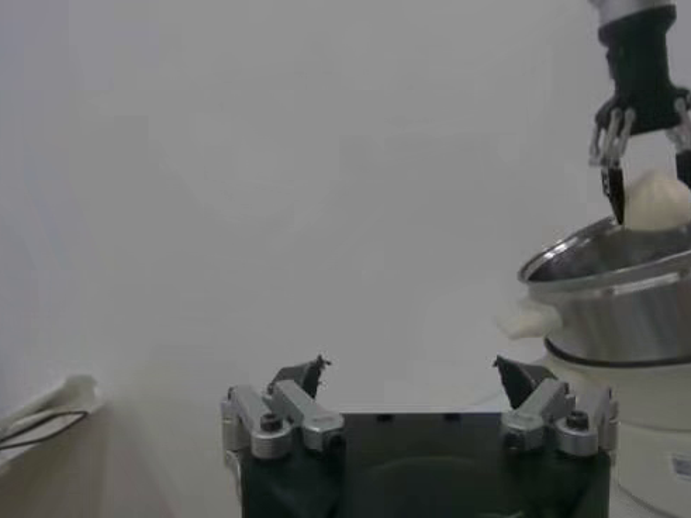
**Does the bun at (655, 204) sit beyond the 740 millimetres mark from the camera?**
No

**Is the spot at pixel (125, 62) nearer than 500 millimetres to the camera or not?**
No

**Not the pixel distance, the real one: how far is the bun at (655, 204) from the spot at pixel (125, 62) (millimeters)? No need to be exact. Digits only.**
673

**How far is the spot at pixel (263, 116) from me, looking through this camera (millimeters)? No need to be exact. Digits only.**
651

**Report the depth value at the spot at pixel (369, 204). (Unit: millimeters) No need to be exact. Digits only.**
668

**Q: distance between the spot at pixel (369, 204) and the spot at pixel (549, 223) (millimeters)? No need to be exact. Digits only.**
286

**Report the depth value at the spot at pixel (102, 314). (Unit: millimeters) No need to be exact. Digits only.**
702

